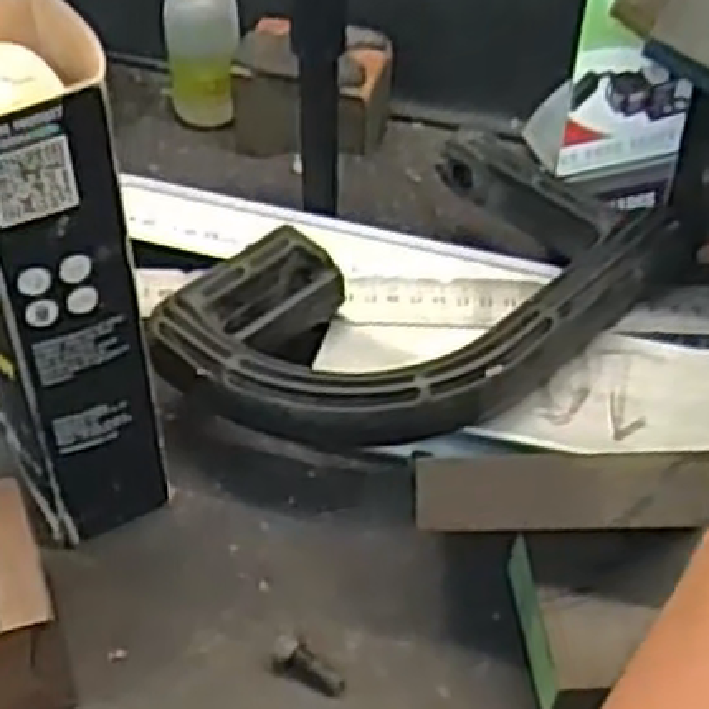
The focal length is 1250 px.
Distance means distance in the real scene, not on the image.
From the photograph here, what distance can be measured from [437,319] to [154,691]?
0.664 ft

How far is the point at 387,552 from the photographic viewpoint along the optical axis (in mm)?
486

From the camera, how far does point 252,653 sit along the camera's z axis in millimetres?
451

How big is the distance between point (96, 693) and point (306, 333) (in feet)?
0.57

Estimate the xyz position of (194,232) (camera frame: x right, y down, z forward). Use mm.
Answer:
(-74, -55, 585)

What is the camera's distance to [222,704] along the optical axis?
0.44 m

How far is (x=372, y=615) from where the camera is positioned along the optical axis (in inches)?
18.32

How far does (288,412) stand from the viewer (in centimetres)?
47.4

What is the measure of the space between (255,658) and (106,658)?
0.178 ft

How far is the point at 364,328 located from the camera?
0.54 m

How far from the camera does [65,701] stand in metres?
0.43

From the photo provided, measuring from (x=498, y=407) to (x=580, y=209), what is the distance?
10.5 centimetres

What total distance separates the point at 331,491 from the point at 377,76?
0.23m

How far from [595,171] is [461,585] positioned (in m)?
0.21

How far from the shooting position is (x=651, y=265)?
1.738ft

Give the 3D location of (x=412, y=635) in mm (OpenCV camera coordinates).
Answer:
(22, 105, 458)

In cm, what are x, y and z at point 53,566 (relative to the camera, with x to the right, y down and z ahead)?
(-11.5, 8.1, 47.4)

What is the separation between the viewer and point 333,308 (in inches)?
21.03
